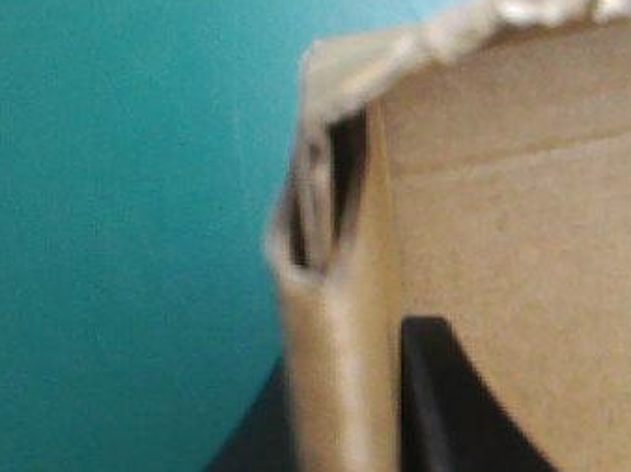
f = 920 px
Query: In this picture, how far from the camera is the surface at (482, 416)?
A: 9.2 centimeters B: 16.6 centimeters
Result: A
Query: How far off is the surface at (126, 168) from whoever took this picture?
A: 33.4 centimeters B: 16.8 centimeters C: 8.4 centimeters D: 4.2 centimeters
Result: A
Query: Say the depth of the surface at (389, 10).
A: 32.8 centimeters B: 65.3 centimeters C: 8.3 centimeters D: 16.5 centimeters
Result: A
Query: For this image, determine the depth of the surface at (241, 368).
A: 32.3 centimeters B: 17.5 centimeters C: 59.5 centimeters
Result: A
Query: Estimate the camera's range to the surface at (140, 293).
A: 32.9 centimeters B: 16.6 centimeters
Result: A
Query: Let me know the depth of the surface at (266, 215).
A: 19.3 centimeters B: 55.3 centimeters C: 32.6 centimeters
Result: C
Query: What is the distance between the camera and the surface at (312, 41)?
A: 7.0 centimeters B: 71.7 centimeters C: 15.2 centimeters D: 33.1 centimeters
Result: D
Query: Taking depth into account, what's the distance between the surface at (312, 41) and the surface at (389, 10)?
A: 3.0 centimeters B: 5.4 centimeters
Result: A
